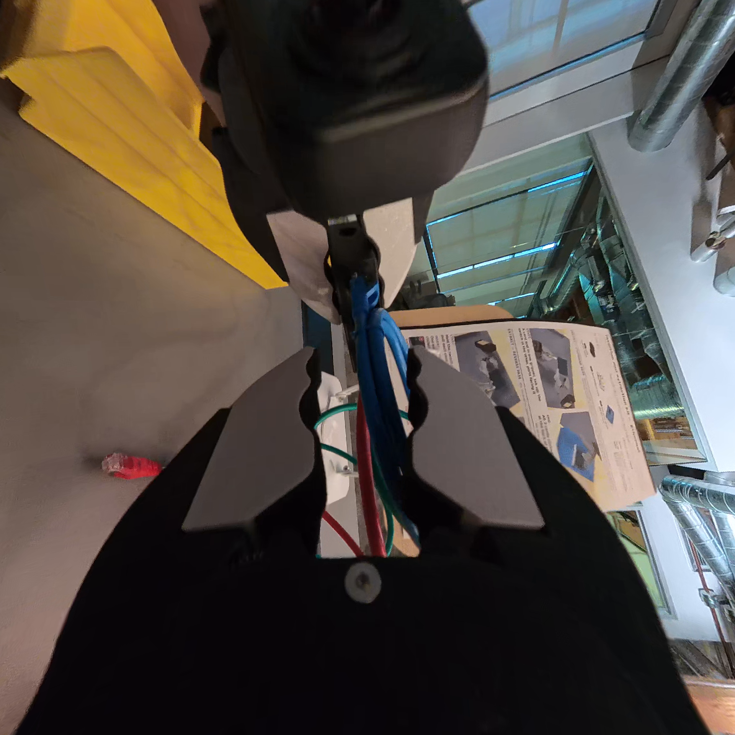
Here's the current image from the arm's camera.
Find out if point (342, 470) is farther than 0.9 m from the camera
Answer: No.
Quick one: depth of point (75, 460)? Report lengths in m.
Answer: Approximately 0.206 m.
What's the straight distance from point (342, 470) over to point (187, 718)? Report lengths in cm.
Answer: Approximately 52.8 cm.
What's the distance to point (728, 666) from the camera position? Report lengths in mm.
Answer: Approximately 2756 mm.
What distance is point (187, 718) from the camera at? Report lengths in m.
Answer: Approximately 0.038 m.
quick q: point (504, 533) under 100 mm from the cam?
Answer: Yes.
